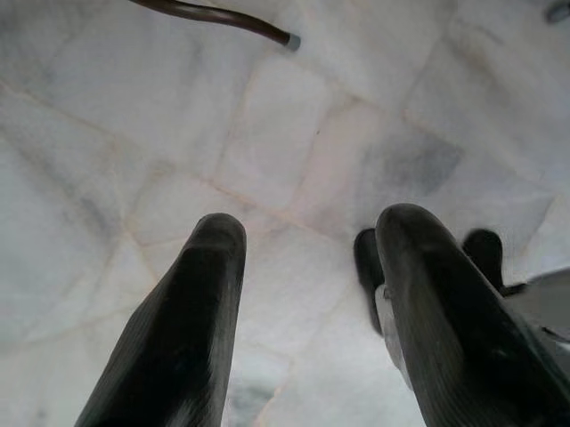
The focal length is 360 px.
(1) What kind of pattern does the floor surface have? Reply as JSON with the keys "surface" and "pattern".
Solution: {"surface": "floor", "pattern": "marbled"}
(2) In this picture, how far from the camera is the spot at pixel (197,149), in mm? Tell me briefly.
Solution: Maybe 652 millimetres.
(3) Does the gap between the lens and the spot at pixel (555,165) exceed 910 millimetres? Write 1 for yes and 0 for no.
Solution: 0
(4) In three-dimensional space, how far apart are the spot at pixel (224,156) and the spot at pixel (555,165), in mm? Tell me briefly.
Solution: Estimated: 590 millimetres.
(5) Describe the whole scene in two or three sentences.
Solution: Two dark gripper fingers reach in from the bottom of the view over a pale, marbled floor. A brown, curved, rod-like object with a grey tip comes in from the top left. At the lower right, partly behind a finger, are dark rounded shapes and some grey and white material.
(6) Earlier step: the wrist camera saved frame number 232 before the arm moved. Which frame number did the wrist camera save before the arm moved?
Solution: The wrist camera saved frame number 232.
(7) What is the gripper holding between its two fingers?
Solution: Nothing, the gap is empty.
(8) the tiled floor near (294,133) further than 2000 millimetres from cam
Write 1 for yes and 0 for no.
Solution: 0
